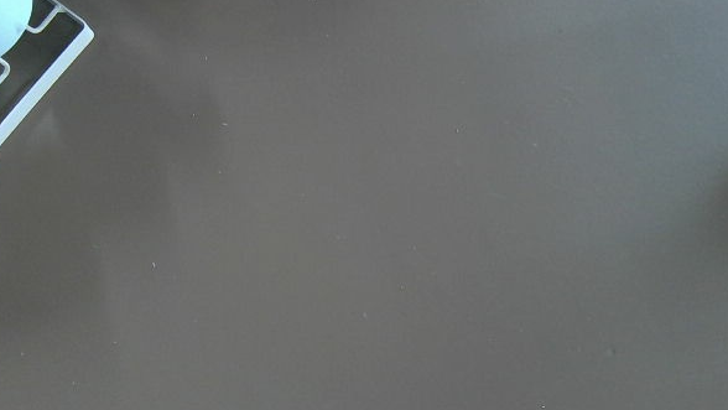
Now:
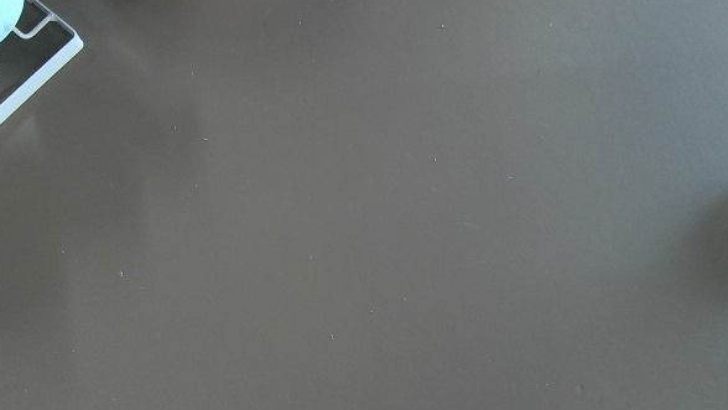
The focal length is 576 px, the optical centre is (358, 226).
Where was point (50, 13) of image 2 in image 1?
[57, 4]
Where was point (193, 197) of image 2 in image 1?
[218, 184]
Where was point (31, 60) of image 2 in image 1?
[43, 54]
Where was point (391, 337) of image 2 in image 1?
[423, 312]
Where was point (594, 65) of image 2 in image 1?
[617, 20]
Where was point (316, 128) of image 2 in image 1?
[335, 105]
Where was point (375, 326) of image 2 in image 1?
[406, 302]
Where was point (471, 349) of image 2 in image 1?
[501, 320]
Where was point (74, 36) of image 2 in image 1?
[84, 26]
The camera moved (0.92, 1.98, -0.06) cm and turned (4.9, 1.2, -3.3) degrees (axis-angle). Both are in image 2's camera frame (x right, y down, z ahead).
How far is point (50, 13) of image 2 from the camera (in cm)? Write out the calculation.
Same point in image 1: (57, 4)
Lens distortion: small
Without the rotation = (57, 4) rotated by (-4.9, -1.2, 3.3) degrees = (62, 40)
Disparity in y = 40 − 13 = 27 px
Pixels from centre = 40 − 226 = -186 px
Depth = (focal length × move down − pixels from centre × move ahead) ÷ disparity = (576 × 1.98 − (-186) × (-0.06)) ÷ 27 = (1140.48 − 11.16) ÷ 27 = 1129.32 ÷ 27 = 41.8 cm
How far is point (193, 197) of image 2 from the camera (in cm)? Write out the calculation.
Same point in image 1: (218, 184)
Lens distortion: small
Without the rotation = (218, 184) rotated by (-4.9, -1.2, 3.3) degrees = (207, 225)
Disparity in y = 225 − 197 = 28 px
Pixels from centre = 225 − 226 = -1 px
Depth = (focal length × move down − pixels from centre × move ahead) ÷ disparity = (576 × 1.98 − (-1) × (-0.06)) ÷ 28 = (1140.48 − 0.06) ÷ 28 = 1140.42 ÷ 28 = 40.7 cm
